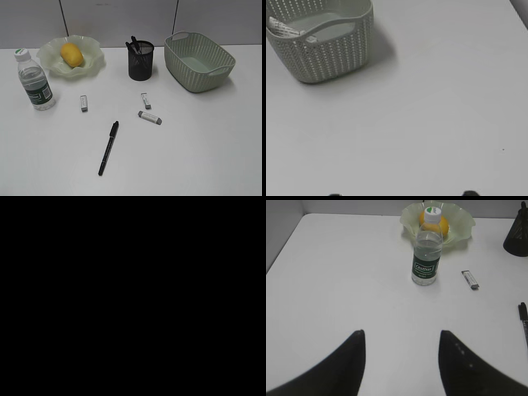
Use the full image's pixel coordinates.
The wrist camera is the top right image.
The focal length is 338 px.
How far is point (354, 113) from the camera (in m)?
0.46
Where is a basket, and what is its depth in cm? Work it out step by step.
Location: (332, 50)
Endpoints: (267, 39), (370, 39)
Size in the image = 370 - 267 = 103 px
Actual size ≈ 13.6 cm
Distance = focal length · actual size / size in the image = 338 · 13.6 / 103 = 44.6 cm
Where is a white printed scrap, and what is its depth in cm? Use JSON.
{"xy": [287, 29], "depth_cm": 52.0}
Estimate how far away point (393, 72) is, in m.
0.50
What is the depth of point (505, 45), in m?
0.52
